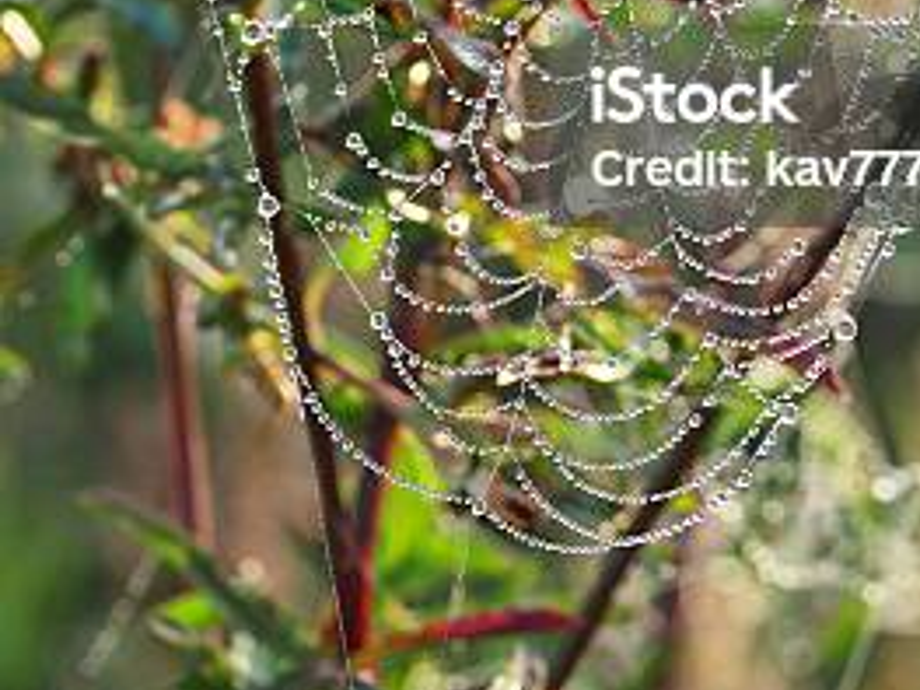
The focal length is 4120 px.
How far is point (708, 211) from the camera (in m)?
0.481
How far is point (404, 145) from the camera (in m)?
0.437
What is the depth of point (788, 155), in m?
0.467
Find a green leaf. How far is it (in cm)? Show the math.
Pixel: (208, 576)
Opposite edges: (92, 499), (306, 649)
Apparent span = √((306 - 92)² + (649 - 499)²) = 261 px
True span ≈ 2.9 cm
Depth = focal length · true span / apparent span = 4120 · 2.9 / 261 = 45.8 cm
